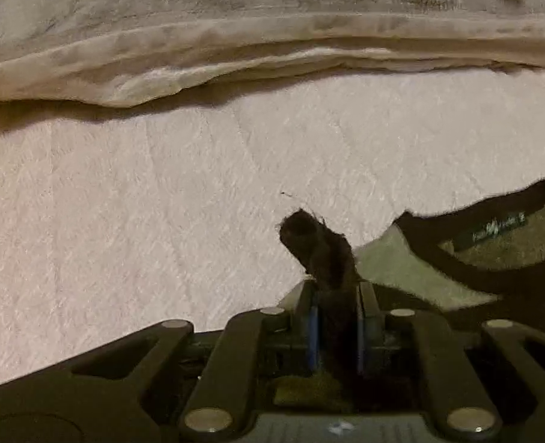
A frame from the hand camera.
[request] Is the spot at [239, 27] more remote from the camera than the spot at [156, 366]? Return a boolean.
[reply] true
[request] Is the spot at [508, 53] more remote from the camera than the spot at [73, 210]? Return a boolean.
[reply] true
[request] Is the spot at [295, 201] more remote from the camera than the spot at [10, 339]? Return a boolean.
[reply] true
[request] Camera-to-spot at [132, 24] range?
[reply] 0.253 m from the camera.
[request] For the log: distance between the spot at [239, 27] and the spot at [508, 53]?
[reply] That's roughly 0.281 m.
